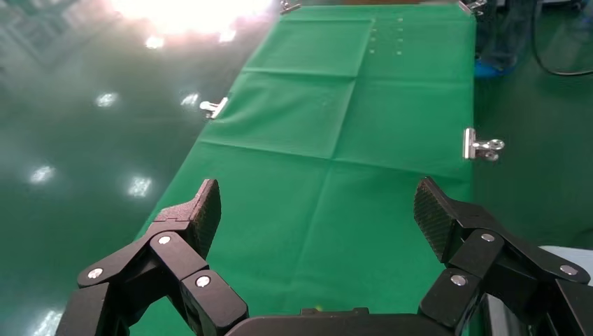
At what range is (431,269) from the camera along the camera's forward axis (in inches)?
18.87
